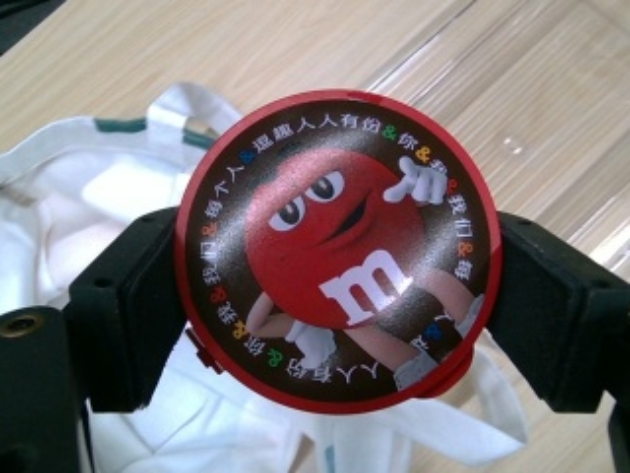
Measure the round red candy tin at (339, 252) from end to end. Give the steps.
True span ≈ 6.6 cm
Edge pixels: (176, 252), (499, 252)
Apparent span = 499 − 176 = 323 px
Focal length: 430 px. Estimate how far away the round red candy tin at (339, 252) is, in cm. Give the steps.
Distance = focal length × true span / apparent span = 430 × 6.6 / 323 = 8.8 cm
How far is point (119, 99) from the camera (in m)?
0.348
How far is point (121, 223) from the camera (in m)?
0.301
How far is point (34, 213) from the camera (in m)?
0.303
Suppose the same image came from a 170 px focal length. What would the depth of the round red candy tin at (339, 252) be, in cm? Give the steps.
Distance = focal length × true span / apparent span = 170 × 6.6 / 323 = 3.5 cm
